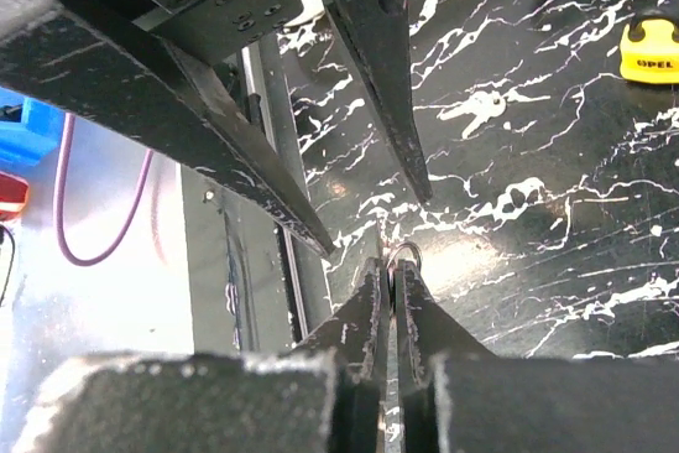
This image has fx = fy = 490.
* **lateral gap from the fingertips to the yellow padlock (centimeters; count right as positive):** +17.2
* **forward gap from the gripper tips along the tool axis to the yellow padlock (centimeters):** 19.7
